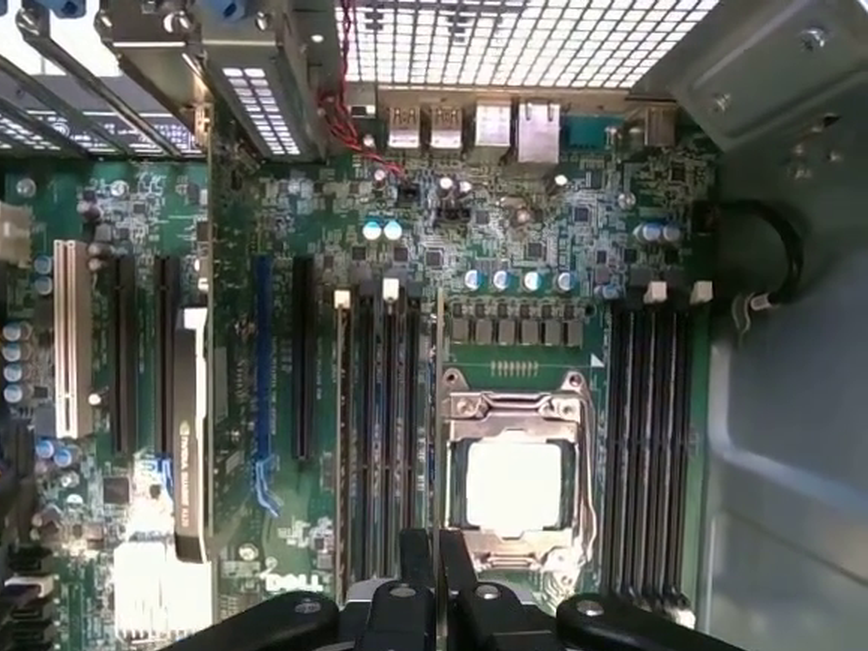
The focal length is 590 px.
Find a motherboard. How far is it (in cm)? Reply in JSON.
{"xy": [276, 366], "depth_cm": 26.9}
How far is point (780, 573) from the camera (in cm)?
22.3
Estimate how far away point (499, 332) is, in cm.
26.3
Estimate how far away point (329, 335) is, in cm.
26.9
